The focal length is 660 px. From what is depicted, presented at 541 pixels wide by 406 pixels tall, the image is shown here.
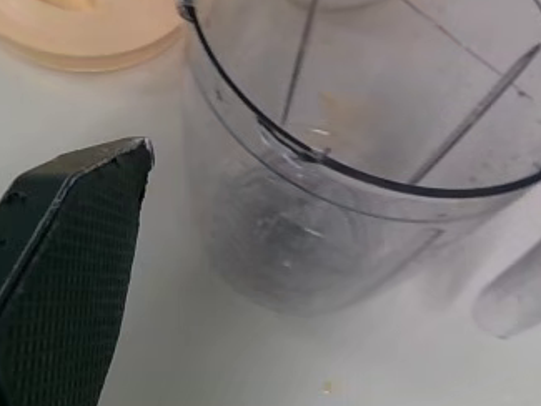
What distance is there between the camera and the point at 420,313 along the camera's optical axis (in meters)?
0.317

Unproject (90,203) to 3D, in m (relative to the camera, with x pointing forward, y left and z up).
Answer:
(0.080, 0.021, 0.000)

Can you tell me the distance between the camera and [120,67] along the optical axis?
0.342 metres

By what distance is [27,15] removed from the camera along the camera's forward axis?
326 millimetres

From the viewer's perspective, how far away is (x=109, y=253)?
0.283 feet

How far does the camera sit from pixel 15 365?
0.210ft

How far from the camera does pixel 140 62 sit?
0.345 metres

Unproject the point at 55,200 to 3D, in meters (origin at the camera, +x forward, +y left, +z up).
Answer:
(0.073, 0.023, 0.000)

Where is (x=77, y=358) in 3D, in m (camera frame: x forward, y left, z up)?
(0.076, 0.021, -0.017)

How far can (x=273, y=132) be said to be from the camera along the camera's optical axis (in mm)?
149

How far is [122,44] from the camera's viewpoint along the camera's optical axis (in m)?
0.331

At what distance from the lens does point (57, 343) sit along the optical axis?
0.072m
